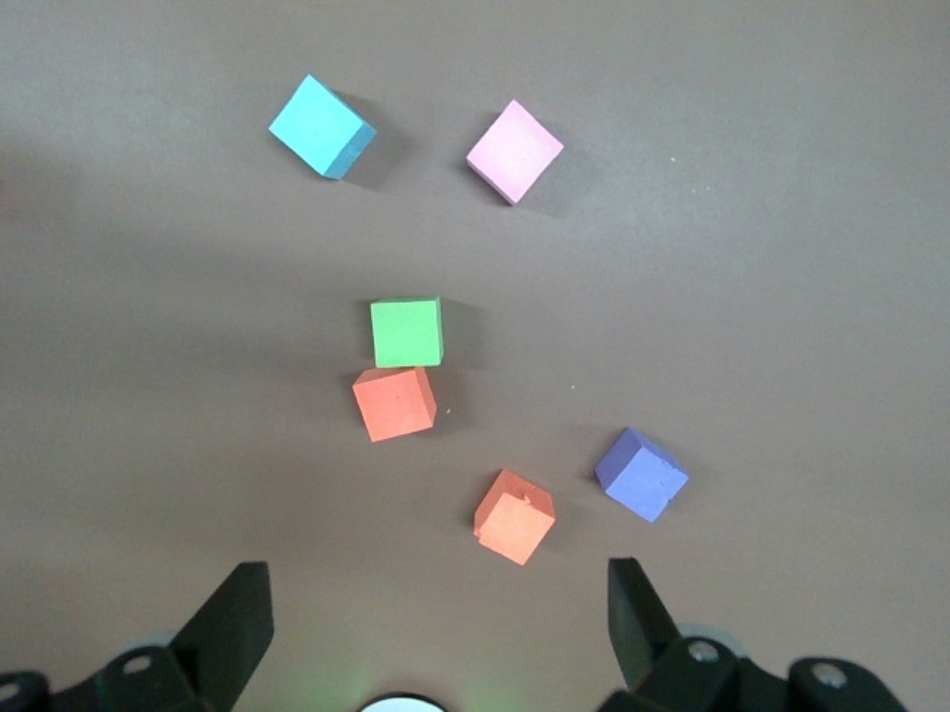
Input: Tell me which way, left or right, the TCP should go for the pink block at pixel [515, 149].
Output: right
Input: how far are the fingertips from the green block at pixel [407, 325]?
Output: approximately 37.5 cm
Input: What lateral offset do the fingertips have to make up to be aligned with the orange block at pixel [515, 511]?
Output: right: 5.1 cm
Input: The gripper should point straight at the light blue block at pixel [318, 126]. How far must it move in each in-plane direction?
Output: left: 12.2 cm / up: 21.8 cm
Input: Which direction, up or down in its own view, must the hand go to point right at the pink block at pixel [515, 149]?
Output: up
Input: Robot, how far forward along the approach axis is the orange block at pixel [515, 511] from your fingertips?
Output: approximately 38.6 cm
